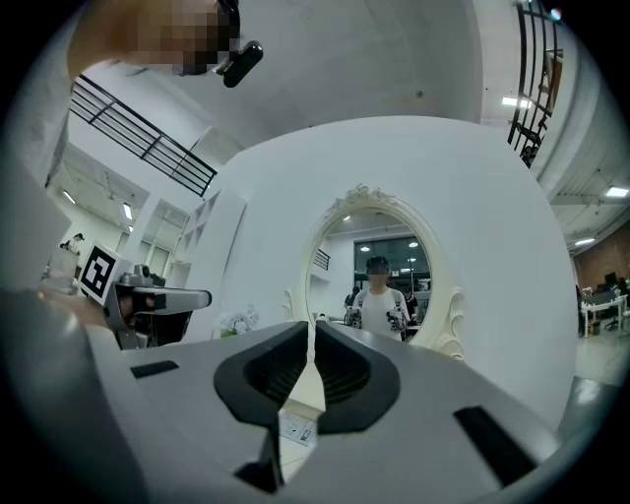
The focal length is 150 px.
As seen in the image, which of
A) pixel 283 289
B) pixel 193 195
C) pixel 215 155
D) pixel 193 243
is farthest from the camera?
pixel 215 155

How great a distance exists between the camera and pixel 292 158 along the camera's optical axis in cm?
108.3

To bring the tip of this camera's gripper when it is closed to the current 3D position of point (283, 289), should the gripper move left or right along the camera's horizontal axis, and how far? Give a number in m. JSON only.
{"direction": "left", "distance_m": 0.143}

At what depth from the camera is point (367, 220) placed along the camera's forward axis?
23.86 inches

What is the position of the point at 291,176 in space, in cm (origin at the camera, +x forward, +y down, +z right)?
(96.9, -50.7, -16.9)

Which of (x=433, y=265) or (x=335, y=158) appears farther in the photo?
(x=335, y=158)

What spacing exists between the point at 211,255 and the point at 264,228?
0.44 m

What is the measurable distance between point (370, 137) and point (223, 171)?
2.72 meters

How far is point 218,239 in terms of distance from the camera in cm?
97.2

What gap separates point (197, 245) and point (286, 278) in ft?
2.39

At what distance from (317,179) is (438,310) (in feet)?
2.68

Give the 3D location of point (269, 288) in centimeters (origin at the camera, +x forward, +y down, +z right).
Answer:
(69.7, 19.4, -22.9)

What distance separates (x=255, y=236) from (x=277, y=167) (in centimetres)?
66.2

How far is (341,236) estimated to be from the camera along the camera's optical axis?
2.184ft

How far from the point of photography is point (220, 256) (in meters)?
0.97

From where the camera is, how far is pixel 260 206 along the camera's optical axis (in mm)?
1043

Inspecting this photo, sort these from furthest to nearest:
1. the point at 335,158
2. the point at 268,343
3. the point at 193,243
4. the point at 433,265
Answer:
1. the point at 193,243
2. the point at 335,158
3. the point at 433,265
4. the point at 268,343

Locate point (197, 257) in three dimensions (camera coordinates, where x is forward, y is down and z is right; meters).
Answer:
(0.833, 0.053, -0.787)

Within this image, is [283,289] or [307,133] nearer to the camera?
[283,289]

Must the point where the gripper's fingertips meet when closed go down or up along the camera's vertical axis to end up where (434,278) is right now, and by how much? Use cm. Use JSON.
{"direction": "down", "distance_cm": 3.3}

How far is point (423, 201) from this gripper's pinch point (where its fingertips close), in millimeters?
564

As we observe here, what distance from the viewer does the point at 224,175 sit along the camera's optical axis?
6.967 feet

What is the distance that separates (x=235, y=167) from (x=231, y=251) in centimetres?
167.8

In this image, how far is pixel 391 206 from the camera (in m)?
0.50

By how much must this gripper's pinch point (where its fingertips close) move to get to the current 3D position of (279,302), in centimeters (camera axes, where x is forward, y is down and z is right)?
(53.1, 18.7, -16.0)

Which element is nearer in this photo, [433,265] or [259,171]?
[433,265]

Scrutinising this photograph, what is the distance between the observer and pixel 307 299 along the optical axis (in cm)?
57.8
